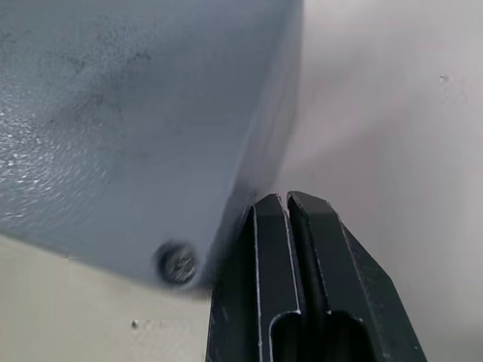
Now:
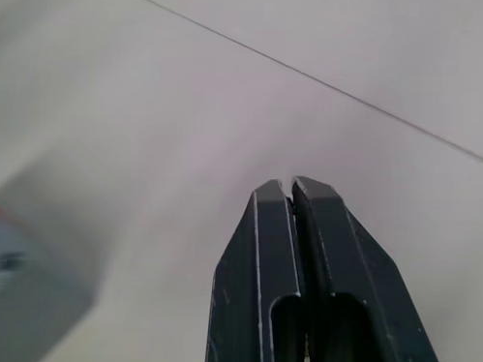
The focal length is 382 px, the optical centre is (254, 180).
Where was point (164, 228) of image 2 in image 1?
[372, 149]
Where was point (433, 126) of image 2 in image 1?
out of view
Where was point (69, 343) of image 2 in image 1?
hidden
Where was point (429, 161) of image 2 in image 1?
out of view
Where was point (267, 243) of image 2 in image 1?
on the gripper
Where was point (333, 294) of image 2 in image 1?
on the gripper
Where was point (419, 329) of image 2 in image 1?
on the gripper
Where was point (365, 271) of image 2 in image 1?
on the gripper
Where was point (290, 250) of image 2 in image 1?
on the gripper
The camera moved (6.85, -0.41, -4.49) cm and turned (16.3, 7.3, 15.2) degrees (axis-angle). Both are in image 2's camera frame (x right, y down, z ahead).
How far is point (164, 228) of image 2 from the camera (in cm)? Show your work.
Same point in image 1: (372, 149)
Lens distortion: small
With the camera's turn undone = (372, 149) rotated by (-16.3, -7.3, -15.2) degrees = (324, 234)
Disparity in x = 324 - 164 = 160 px
Pixels from centre = 324 - 254 = 70 px
Depth = (focal length · move right - pixels from centre · move ahead) / disparity = (382 · 6.85 - 70 · (-4.49)) / 160 = (2616.7 - (-314.3)) / 160 = 2931 / 160 = 18.3 cm
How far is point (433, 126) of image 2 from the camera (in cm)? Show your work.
Same point in image 1: out of view, so can't triangulate
Estimated depth ≈ 20.4 cm
